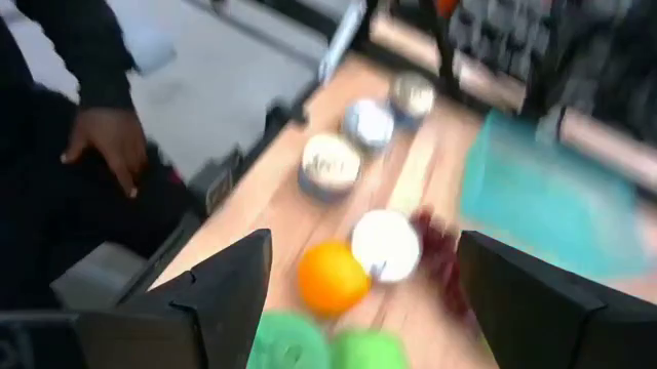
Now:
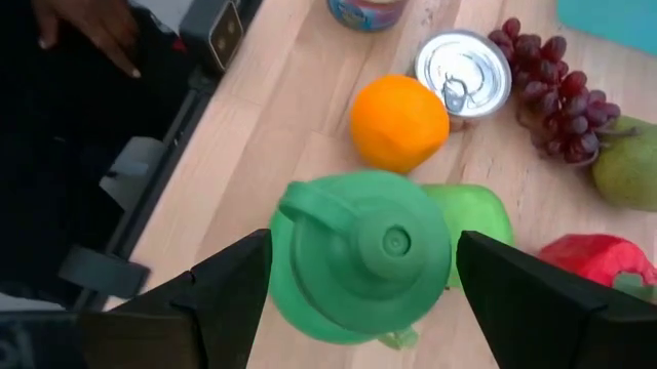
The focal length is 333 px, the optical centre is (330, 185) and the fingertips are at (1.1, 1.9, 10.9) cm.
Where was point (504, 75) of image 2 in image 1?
[416, 249]
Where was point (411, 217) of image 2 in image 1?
[310, 357]
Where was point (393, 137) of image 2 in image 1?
[327, 288]
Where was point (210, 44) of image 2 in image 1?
[207, 197]
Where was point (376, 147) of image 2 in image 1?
[313, 294]
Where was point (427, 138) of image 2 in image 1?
[352, 292]
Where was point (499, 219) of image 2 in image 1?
[402, 364]
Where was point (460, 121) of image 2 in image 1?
[381, 282]
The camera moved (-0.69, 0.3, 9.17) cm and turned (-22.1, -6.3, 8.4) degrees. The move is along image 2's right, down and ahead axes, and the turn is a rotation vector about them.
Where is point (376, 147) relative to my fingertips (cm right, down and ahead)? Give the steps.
Match in image 1: (313, 294)
Lens distortion: small
Without the rotation = (313, 294) rotated by (22.1, 6.3, -8.4) degrees = (356, 161)
Shift in x = 356 - 376 = -20 px
Pixels from centre = 356 - 330 = 26 px
Depth = (focal length * move right - pixels from centre * move ahead) / shift = (333 * (-0.69) - 26 * 9.17) / (-20) = (-229.77 - 238.42) / (-20) = -468.19 / (-20) = 23.4 cm
Right of the camera = (x - centre x) * depth / focal length = (376 - 330) * 23.4 / 333 = 3.2 cm
Down from the camera = (y - centre y) * depth / focal length = (147 - 185) * 23.4 / 333 = -2.7 cm
From the fingertips = (right, down, depth) - fingertips = (3.2, -2.7, 23.4) - (1.1, 1.9, 10.9) = (2.1, -4.6, 12.5) cm
Between the fingers? no
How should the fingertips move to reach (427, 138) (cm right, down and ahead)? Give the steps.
Match in image 1: (352, 292)
Lens distortion: small
Without the rotation = (352, 292) rotated by (22.1, 6.3, -8.4) degrees = (393, 154)
Shift in x = 393 - 427 = -34 px
Pixels from centre = 393 - 330 = 63 px
Depth = (focal length * move right - pixels from centre * move ahead) / shift = (333 * (-0.69) - 63 * 9.17) / (-34) = (-229.77 - 577.71) / (-34) = -807.48 / (-34) = 23.7 cm
Right of the camera = (x - centre x) * depth / focal length = (427 - 330) * 23.7 / 333 = 6.9 cm
Down from the camera = (y - centre y) * depth / focal length = (138 - 185) * 23.7 / 333 = -3.3 cm
From the fingertips = (right, down, depth) - fingertips = (6.9, -3.3, 23.7) - (1.1, 1.9, 10.9) = (5.8, -5.2, 12.8) cm
Between the fingers? no
